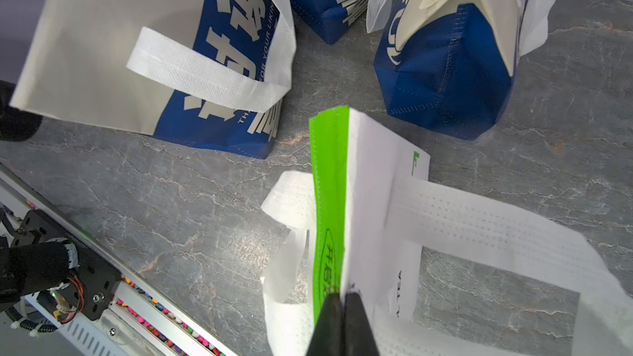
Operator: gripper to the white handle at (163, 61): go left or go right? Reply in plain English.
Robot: To reach the white handle at (163, 61), the hand has to go left.
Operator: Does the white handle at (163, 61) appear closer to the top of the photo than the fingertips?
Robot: Yes.
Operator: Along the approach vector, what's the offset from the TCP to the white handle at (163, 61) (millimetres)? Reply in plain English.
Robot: Along the gripper's pointing direction, the white handle at (163, 61) lies ahead of the fingertips by 112 mm.
